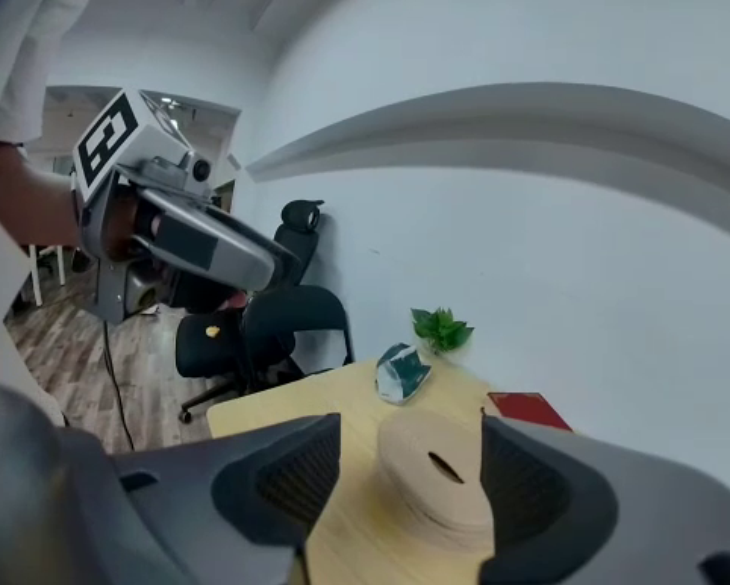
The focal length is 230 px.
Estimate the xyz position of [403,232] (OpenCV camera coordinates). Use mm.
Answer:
(138, -222, 824)

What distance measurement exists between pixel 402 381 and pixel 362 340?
571 millimetres

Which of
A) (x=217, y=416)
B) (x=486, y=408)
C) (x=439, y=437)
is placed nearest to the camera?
(x=439, y=437)

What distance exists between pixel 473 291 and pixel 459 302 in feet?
0.182

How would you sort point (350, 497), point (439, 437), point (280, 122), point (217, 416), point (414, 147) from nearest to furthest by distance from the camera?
1. point (350, 497)
2. point (439, 437)
3. point (217, 416)
4. point (414, 147)
5. point (280, 122)

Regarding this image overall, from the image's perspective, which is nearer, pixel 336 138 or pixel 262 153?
pixel 336 138

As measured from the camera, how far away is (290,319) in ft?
3.014

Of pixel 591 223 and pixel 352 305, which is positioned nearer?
pixel 591 223

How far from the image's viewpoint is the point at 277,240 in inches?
53.09

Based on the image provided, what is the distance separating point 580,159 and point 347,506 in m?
0.851

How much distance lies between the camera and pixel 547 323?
1.493 ft

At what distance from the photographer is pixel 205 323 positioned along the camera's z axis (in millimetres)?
1162

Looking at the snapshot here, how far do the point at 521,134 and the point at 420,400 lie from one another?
76.6 cm

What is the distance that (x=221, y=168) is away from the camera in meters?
3.702

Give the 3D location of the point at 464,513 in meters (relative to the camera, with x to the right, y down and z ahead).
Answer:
(0.104, 0.258, 0.183)

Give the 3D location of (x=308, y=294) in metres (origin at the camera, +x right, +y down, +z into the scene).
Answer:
(-0.245, 0.009, 0.993)

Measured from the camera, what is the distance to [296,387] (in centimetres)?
48.5

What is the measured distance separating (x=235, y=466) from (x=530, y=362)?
2.141 ft

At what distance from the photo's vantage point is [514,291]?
52.3 centimetres

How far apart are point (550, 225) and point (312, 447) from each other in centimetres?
64.5

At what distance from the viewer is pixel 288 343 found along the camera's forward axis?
3.926 ft

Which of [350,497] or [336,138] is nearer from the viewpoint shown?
[350,497]

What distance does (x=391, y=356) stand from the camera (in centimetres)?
53.0
